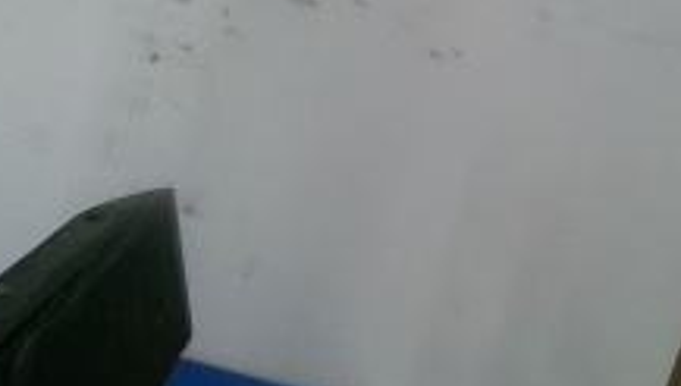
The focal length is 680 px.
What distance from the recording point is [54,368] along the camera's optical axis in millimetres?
70

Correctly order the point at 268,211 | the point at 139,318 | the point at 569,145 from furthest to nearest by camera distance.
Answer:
the point at 268,211 → the point at 569,145 → the point at 139,318

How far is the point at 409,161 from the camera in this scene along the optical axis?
0.33 meters

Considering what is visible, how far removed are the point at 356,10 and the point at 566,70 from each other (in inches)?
4.12

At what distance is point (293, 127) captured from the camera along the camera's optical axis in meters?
0.34

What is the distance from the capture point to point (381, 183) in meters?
0.33

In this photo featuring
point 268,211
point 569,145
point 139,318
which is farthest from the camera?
point 268,211

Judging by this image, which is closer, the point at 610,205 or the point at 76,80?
the point at 610,205

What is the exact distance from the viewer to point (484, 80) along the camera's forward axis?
32.2cm

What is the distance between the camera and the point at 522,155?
1.061ft

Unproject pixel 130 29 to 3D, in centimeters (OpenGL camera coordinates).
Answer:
(-10.0, 7.9, -33.9)

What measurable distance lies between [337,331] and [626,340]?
0.14 m

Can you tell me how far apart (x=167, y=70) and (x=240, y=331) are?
0.13m

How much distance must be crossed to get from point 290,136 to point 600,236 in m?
0.16

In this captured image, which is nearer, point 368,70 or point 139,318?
point 139,318

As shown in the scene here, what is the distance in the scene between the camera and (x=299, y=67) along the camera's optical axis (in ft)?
1.09

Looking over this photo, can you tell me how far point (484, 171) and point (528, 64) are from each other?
5.5 centimetres

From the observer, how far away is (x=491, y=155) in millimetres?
326

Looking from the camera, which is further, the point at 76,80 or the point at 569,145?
the point at 76,80

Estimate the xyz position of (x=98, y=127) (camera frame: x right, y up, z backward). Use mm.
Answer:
(-117, 32, -347)

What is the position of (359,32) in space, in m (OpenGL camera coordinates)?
(0.010, 0.077, -0.326)

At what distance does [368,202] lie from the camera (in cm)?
33.6

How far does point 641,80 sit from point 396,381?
0.628 ft
